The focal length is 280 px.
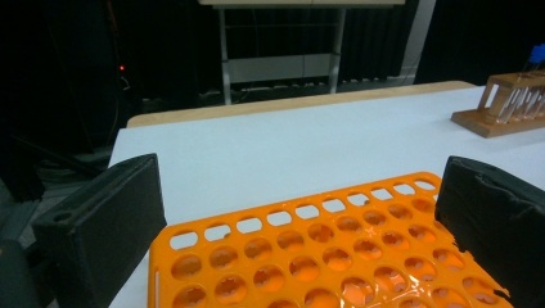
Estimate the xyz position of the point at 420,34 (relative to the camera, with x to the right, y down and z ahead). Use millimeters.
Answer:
(1378, -1124, 2575)

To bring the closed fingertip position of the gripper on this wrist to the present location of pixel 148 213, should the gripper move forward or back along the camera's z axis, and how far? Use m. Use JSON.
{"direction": "back", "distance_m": 0.033}

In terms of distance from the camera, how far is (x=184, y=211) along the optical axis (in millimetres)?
281

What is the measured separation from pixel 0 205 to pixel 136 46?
3.810 feet

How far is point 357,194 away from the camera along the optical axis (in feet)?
0.76

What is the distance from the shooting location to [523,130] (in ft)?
1.43

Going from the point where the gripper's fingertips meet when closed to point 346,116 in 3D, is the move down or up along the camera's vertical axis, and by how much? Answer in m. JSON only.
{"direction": "up", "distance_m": 0.074}

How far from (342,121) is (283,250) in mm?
324

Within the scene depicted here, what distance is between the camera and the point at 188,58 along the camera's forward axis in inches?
63.59

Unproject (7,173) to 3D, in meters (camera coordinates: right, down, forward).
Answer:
(-1.078, 0.078, 1.125)

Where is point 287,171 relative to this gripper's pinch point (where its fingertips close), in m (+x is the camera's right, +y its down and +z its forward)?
(0.008, 0.013, 0.229)

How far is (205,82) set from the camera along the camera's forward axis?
2.18 m

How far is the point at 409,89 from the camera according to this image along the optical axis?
0.66m

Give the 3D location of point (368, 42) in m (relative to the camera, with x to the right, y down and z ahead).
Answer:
(0.838, -0.982, 2.437)

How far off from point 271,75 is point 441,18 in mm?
999

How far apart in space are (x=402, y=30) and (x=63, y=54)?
2.53m

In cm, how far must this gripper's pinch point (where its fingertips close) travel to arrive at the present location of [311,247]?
9.1

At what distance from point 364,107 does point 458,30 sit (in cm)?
113.2

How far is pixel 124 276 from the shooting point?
6.9 centimetres

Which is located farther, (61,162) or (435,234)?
(61,162)

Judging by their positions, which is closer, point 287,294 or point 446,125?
point 287,294

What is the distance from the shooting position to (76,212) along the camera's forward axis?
0.189 feet

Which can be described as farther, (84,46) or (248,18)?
(248,18)

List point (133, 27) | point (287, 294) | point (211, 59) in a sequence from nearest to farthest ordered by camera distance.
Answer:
point (287, 294), point (133, 27), point (211, 59)

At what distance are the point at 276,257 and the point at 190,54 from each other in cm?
162.9

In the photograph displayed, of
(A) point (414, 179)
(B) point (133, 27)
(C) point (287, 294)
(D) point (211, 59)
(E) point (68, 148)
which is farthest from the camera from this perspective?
(D) point (211, 59)

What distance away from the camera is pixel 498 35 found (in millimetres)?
1111
